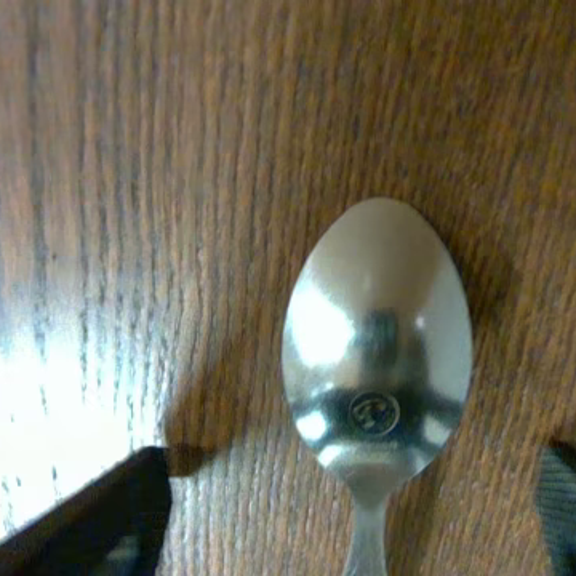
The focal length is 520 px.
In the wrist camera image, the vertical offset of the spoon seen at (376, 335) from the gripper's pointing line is 0.034 m up.
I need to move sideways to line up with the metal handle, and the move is 0.004 m right.
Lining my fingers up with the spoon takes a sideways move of 0.004 m right.
